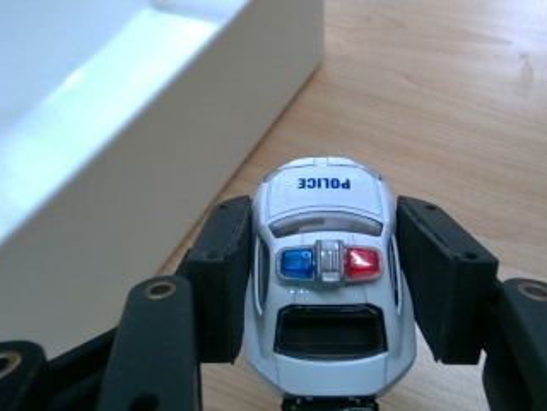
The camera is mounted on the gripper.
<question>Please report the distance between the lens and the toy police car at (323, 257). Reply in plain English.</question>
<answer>The distance between the lens and the toy police car at (323, 257) is 3.3 inches.</answer>
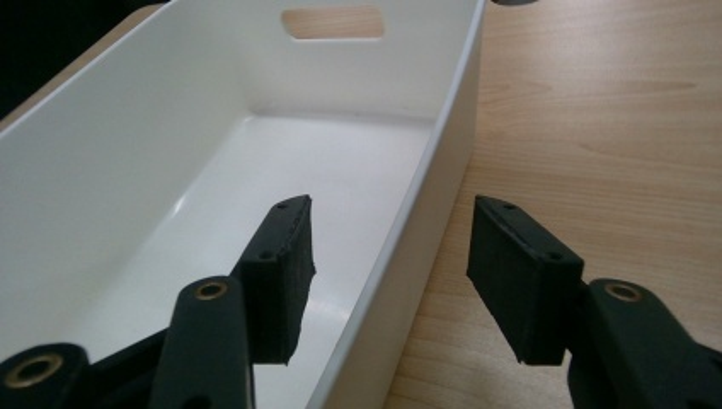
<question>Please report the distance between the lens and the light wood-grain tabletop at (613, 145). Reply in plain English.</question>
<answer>The distance between the lens and the light wood-grain tabletop at (613, 145) is 7.7 inches.</answer>
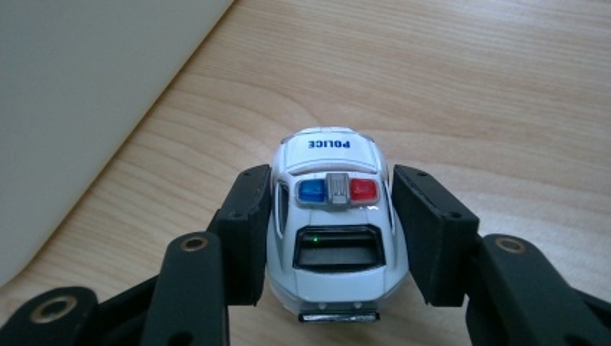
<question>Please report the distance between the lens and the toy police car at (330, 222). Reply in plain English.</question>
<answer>The distance between the lens and the toy police car at (330, 222) is 3.1 inches.</answer>
